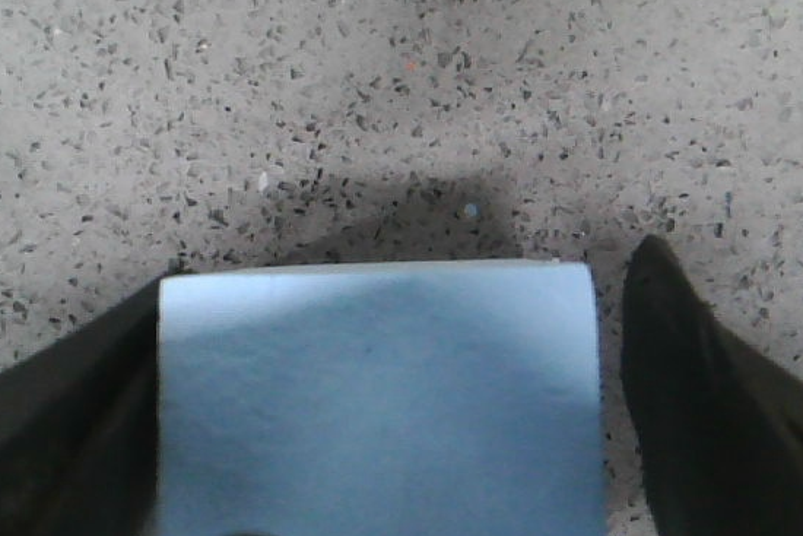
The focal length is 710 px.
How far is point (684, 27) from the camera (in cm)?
16.2
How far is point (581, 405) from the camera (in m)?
0.095
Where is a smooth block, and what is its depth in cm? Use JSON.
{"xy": [399, 408], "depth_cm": 9.4}
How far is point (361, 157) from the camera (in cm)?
15.7
